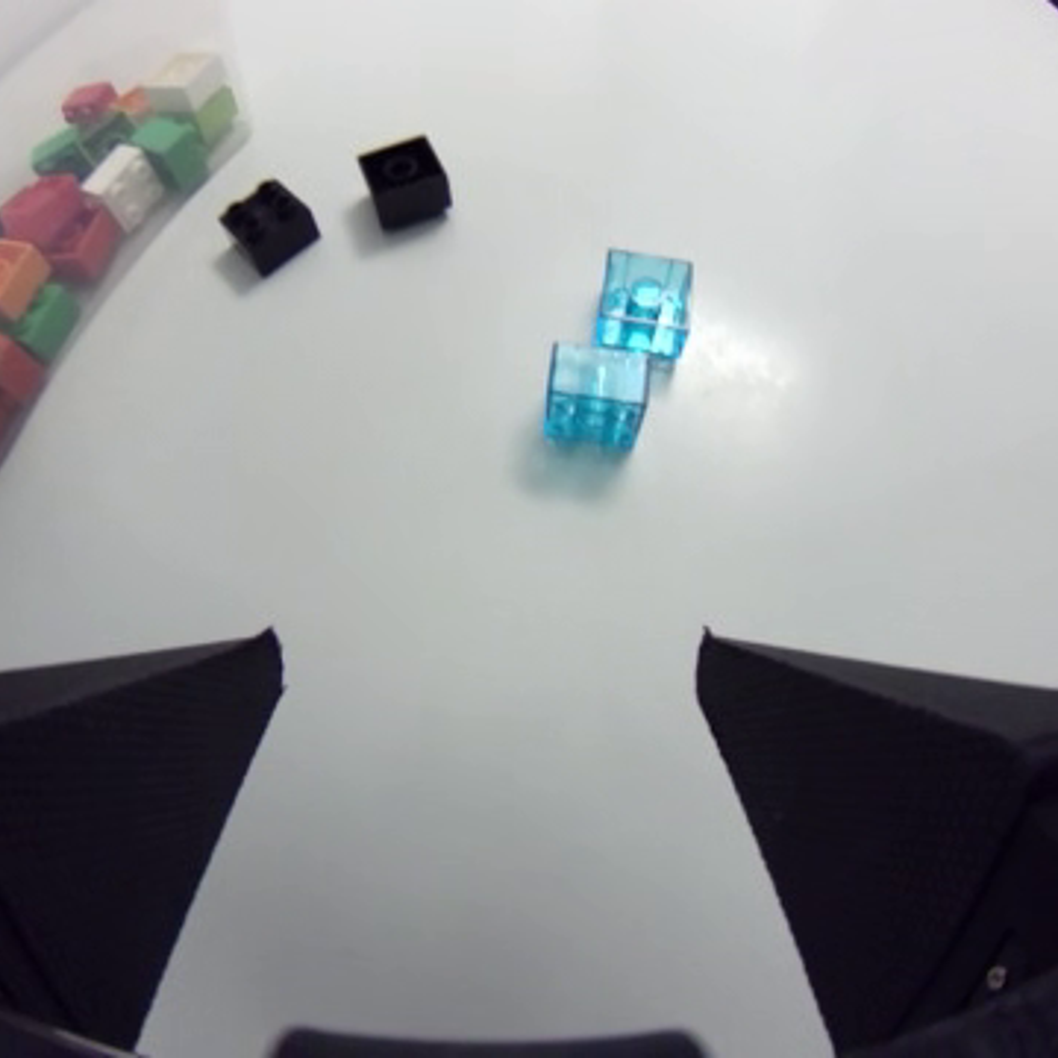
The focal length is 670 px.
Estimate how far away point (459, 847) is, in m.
0.184
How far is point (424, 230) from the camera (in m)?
0.268
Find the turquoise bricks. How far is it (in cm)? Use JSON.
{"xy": [595, 404], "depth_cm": 20.4}
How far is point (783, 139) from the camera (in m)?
0.279
